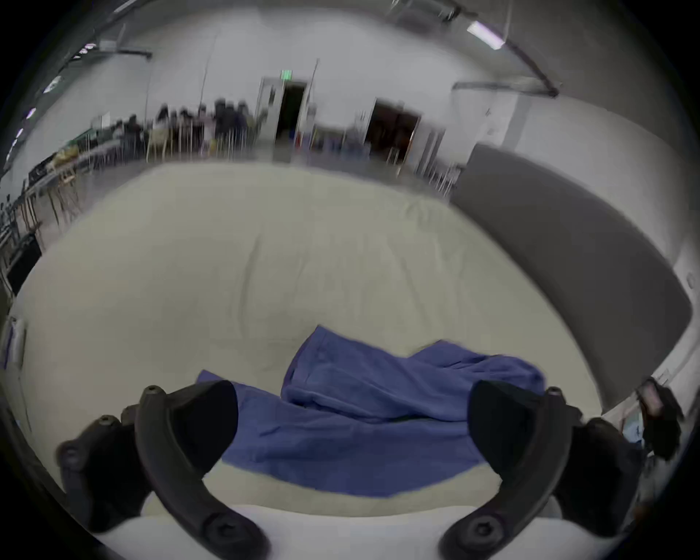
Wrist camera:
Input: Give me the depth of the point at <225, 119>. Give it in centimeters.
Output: 277.1
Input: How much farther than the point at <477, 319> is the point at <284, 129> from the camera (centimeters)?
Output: 487.8
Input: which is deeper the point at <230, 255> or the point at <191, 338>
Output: point at <230, 255>
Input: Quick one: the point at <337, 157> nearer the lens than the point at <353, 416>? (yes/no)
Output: no
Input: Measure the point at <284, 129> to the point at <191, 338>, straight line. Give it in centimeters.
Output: 733.5
